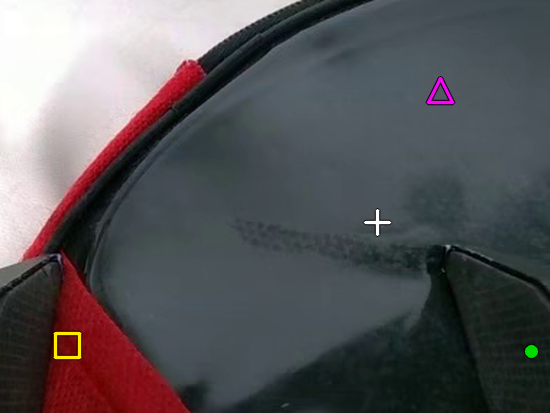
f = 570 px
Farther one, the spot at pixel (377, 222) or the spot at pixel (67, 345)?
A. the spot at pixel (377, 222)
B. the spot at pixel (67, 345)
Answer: A
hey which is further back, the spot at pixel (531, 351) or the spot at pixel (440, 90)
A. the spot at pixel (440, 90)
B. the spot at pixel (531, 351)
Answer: A
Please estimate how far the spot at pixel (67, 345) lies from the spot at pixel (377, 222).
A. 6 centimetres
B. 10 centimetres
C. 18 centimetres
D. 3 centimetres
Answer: A
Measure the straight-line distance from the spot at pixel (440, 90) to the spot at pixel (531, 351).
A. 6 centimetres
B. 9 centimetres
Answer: A
